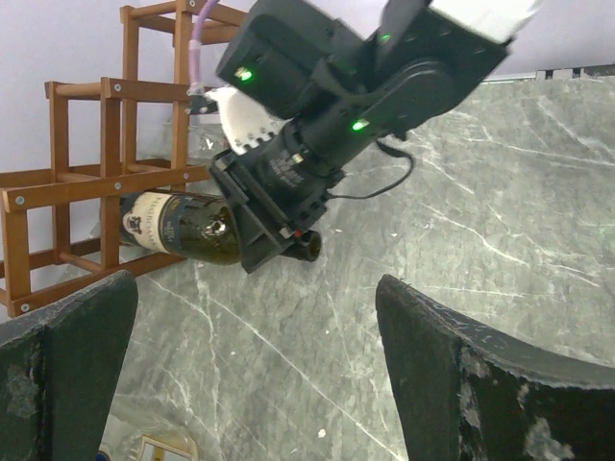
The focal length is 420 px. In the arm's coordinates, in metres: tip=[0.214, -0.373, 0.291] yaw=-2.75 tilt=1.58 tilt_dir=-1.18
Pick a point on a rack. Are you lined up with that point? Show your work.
Rack: at (61, 184)
Spot straight below the gripper: (383, 451)
Offset right in the image ≈ -0.244 m
Offset up in the image ≈ 0.209 m
Image right, in the arm's axes = (cos(yaw), sin(yaw)) = (cos(-2.75), sin(-2.75)) = (-0.924, -0.382)
Image up, in the arm's axes = (-sin(yaw), cos(yaw)) = (0.382, -0.924)
Move = offset right × image right + offset up × image up = -0.244 × (-0.924, -0.382) + 0.209 × (0.382, -0.924) = (0.305, -0.100) m
New position = tip + move = (0.214, -0.373) + (0.305, -0.100) = (0.519, -0.473) m
Length of the move = √(0.305² + (-0.100)²) = 0.321 m
Lined up (within 0.02 m)? 0.321 ≥ 0.02, so no
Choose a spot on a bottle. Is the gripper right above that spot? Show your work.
Bottle: at (175, 223)
Spot straight below the gripper: (383, 451)
Offset right in the image ≈ -0.172 m
Offset up in the image ≈ 0.213 m
Image right, in the arm's axes = (cos(yaw), sin(yaw)) = (cos(-2.75), sin(-2.75)) = (-0.924, -0.382)
Image up, in the arm's axes = (-sin(yaw), cos(yaw)) = (0.382, -0.924)
Move = offset right × image right + offset up × image up = -0.172 × (-0.924, -0.382) + 0.213 × (0.382, -0.924) = (0.240, -0.131) m
New position = tip + move = (0.214, -0.373) + (0.240, -0.131) = (0.454, -0.504) m
Length of the move = √(0.240² + (-0.131)²) = 0.273 m
Lined up (within 0.02 m)? 0.273 ≥ 0.02, so no
